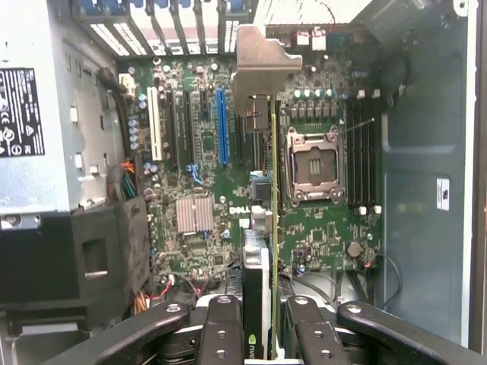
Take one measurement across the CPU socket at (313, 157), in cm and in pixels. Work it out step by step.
Real size: about 8.4 cm
Endpoints: (313, 134), (315, 199)
Size in the image = sqrt((315 - 313)^2 + (199 - 134)^2) = 65 px
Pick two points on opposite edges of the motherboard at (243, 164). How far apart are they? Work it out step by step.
Real size: about 30.8 cm
Endpoints: (141, 178), (379, 146)
Size in the image = sqrt((379 - 141)^2 + (178 - 146)^2) = 240 px
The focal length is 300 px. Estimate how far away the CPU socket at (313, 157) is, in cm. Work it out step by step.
Depth = focal length * real size / size in the image = 300 * 8.4 / 65 = 38.8 cm
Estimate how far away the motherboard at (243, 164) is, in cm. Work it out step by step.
Depth = focal length * real size / size in the image = 300 * 30.8 / 240 = 38.5 cm
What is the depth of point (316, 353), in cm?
7.4
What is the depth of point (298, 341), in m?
0.081
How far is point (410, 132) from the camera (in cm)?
33.8
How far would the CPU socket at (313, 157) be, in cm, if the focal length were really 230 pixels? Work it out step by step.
Depth = focal length * real size / size in the image = 230 * 8.4 / 65 = 29.7 cm
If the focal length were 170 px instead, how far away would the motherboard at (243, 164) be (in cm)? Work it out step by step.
Depth = focal length * real size / size in the image = 170 * 30.8 / 240 = 21.8 cm
